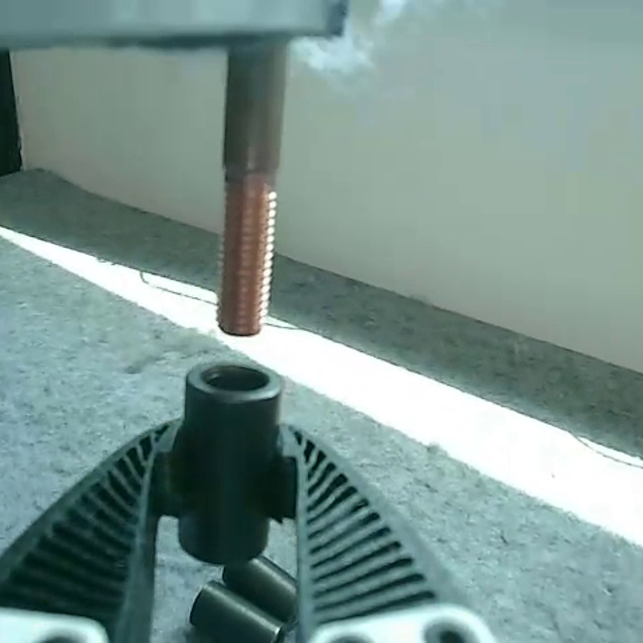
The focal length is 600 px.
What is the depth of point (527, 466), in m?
0.334
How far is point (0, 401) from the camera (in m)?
0.354
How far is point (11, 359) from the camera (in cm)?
39.2
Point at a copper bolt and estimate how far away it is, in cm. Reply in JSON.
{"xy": [255, 66], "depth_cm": 9.2}
